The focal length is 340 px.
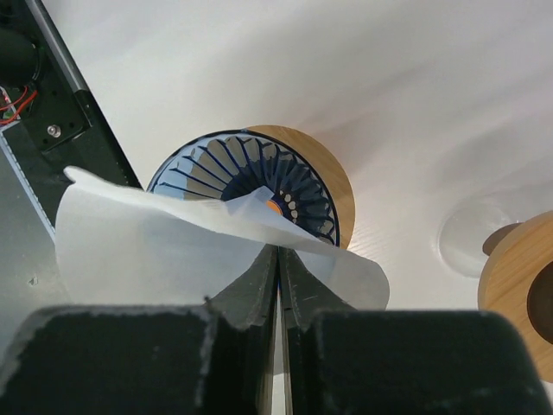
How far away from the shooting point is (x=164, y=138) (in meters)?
0.381

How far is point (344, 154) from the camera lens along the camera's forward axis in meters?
0.357

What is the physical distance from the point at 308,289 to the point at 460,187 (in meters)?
0.315

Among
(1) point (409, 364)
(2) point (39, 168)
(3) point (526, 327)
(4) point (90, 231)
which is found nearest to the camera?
(1) point (409, 364)

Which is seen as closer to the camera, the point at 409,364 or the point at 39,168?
the point at 409,364

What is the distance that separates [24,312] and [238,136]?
1.479 ft

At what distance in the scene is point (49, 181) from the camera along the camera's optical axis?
0.402 metres

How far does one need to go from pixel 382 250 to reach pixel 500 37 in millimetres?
236

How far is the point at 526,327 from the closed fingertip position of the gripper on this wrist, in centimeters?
18.6

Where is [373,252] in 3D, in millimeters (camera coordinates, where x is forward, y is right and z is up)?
(369, 102, -46)

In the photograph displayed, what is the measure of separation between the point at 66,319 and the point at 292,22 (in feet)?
1.220

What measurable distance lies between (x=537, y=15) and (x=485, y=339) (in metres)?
0.408

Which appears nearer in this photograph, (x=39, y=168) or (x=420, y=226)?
(x=420, y=226)

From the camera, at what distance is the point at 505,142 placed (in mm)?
334

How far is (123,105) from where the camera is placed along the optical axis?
38.2 centimetres

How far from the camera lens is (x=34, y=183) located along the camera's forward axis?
15.95 inches

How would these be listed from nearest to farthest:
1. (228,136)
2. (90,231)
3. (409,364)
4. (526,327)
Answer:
1. (409,364)
2. (90,231)
3. (228,136)
4. (526,327)

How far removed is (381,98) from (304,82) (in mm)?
81

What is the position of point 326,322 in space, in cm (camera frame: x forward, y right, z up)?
(3.3, 0.4, -1.1)

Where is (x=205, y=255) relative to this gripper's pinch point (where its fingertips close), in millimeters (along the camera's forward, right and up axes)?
(0, -32, -3)

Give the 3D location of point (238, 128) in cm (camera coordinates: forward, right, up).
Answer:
(36.8, -4.5, 8.9)

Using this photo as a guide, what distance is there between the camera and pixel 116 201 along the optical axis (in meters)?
0.141

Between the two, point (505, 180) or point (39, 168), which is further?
point (39, 168)

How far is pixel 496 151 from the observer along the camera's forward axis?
336mm

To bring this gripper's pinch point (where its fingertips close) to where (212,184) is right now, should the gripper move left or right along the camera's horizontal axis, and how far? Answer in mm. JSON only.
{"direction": "left", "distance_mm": 34}

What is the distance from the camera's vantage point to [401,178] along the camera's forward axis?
0.353m

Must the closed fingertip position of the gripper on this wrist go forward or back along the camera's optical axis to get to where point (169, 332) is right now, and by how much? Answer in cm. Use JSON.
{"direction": "back", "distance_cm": 11.7}
